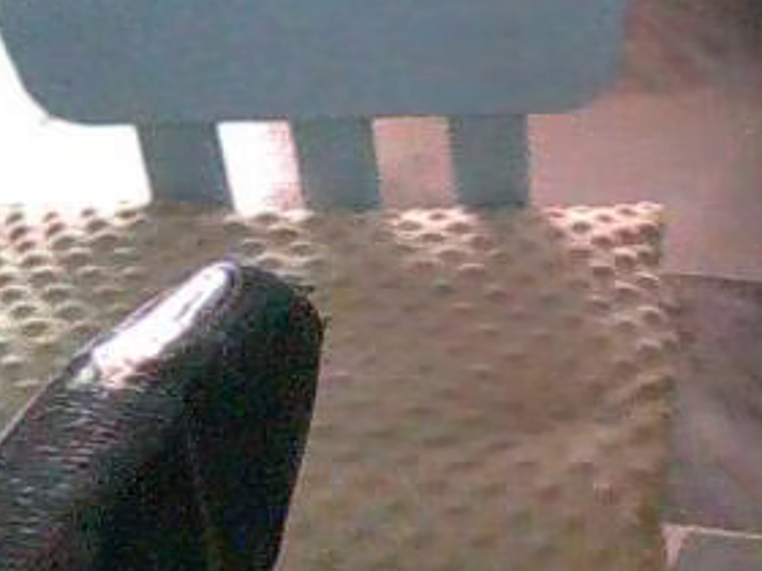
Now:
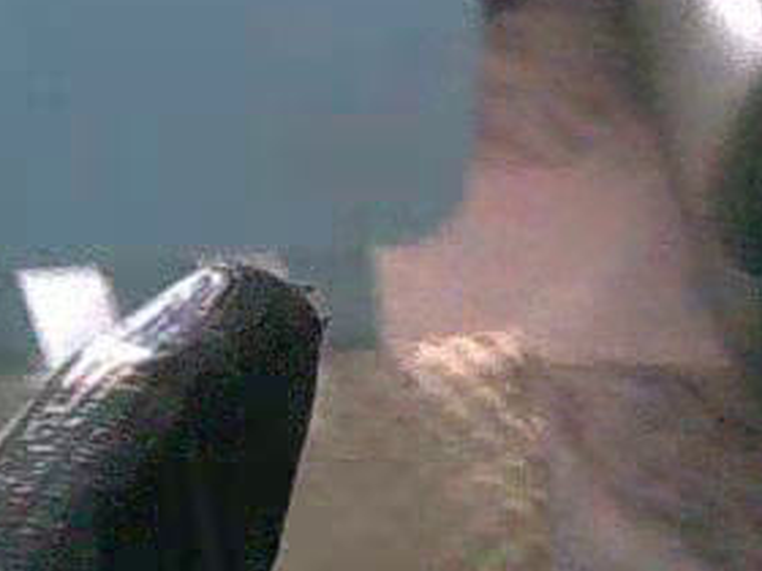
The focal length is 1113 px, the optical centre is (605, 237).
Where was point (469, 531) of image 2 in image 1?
[609, 360]
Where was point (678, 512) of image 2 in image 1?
out of view
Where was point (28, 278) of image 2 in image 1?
[225, 129]
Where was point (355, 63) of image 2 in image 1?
out of view
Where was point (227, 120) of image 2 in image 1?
out of view
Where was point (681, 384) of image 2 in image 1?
out of view
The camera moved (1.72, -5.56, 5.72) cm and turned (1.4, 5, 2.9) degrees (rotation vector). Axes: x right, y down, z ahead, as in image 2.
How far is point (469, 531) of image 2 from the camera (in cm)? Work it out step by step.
In image 1: (609, 360)
Lens distortion: small
With the camera's turn undone = (609, 360) rotated by (-1.4, -5, -2.9) degrees = (519, 390)
Disparity in y = 390 - 531 = -141 px
Pixels from centre = 390 - 237 = 153 px
Depth = (focal length * move down - pixels from centre * move ahead) / disparity = (1113 * (-5.56) - 153 * 5.72) / (-141) = (-6188.28 - 875.16) / (-141) = -7063.44 / (-141) = 50.1 cm
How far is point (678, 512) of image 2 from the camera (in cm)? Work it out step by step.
In image 1: out of view, so can't triangulate
Depth: about 96.1 cm
